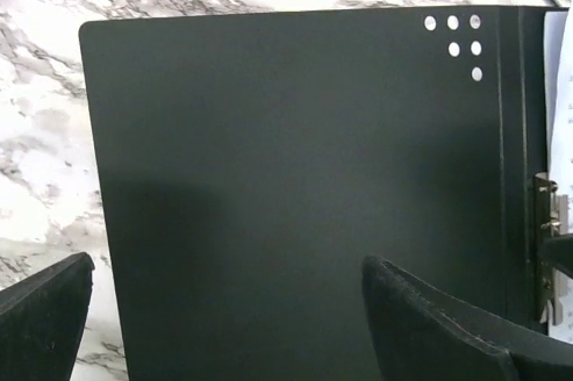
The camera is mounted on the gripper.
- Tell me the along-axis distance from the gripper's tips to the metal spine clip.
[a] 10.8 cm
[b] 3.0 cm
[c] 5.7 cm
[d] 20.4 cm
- [a]
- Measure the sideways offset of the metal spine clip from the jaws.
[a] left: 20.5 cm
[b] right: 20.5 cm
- [b]
